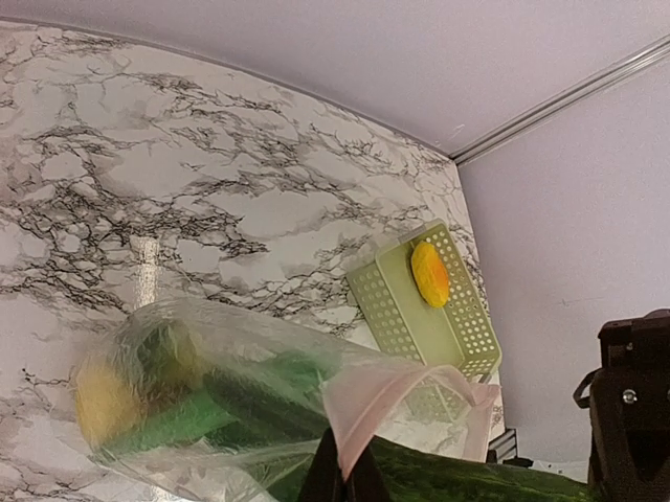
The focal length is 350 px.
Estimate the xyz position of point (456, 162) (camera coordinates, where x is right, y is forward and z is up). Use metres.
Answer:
(0.314, 0.908, 0.261)

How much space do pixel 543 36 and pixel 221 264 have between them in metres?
0.70

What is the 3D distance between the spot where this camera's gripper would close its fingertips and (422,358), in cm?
41.2

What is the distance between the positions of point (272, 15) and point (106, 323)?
1.625 ft

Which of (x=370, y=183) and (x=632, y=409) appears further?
(x=370, y=183)

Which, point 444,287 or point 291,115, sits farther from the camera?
point 444,287

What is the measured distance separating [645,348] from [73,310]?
1.520 feet

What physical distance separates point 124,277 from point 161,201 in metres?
0.11

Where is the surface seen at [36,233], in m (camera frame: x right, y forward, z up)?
(-0.334, 0.286, 0.027)

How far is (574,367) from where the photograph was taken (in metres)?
0.64

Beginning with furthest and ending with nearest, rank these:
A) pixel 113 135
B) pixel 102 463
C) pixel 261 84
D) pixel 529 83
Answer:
pixel 529 83 → pixel 261 84 → pixel 113 135 → pixel 102 463

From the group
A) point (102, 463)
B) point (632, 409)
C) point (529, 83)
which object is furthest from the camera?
point (529, 83)

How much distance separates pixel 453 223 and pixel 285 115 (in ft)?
1.49

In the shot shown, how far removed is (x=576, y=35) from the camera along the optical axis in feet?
1.64

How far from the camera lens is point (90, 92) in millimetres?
359

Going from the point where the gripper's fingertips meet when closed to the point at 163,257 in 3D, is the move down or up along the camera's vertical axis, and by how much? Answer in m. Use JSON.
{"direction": "up", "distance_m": 0.054}

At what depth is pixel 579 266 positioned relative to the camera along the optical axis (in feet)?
2.15

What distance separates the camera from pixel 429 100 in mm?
699

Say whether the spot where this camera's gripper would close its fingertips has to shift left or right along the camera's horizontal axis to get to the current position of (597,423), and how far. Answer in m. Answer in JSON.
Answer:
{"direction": "right", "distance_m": 0.105}

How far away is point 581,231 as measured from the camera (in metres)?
0.66

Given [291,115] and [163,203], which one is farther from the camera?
[291,115]

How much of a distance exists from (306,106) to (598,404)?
24.48 inches

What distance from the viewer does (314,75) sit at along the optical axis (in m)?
0.60

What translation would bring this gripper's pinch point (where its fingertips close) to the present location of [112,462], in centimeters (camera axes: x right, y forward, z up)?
(-22.5, 16.3, -14.7)

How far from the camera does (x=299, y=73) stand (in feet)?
1.94

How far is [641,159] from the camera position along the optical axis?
547 millimetres

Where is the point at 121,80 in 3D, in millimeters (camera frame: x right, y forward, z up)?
(-313, 393, 254)
